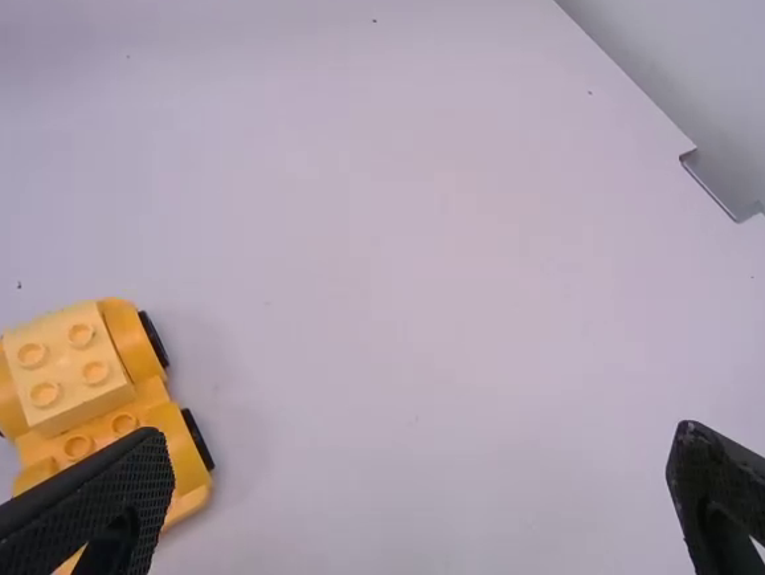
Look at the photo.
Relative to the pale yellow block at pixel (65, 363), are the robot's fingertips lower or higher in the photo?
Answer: In the photo, the robot's fingertips appear lower than the pale yellow block at pixel (65, 363).
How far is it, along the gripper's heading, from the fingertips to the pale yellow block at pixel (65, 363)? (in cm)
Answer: Around 7.8 cm forward.
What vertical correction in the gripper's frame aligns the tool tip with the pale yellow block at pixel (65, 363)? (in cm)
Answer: Shift 3.9 cm down.
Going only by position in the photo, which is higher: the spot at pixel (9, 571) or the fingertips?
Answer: In the photo, the fingertips appear higher than the spot at pixel (9, 571).
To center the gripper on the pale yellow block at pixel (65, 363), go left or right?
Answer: Easy: left.
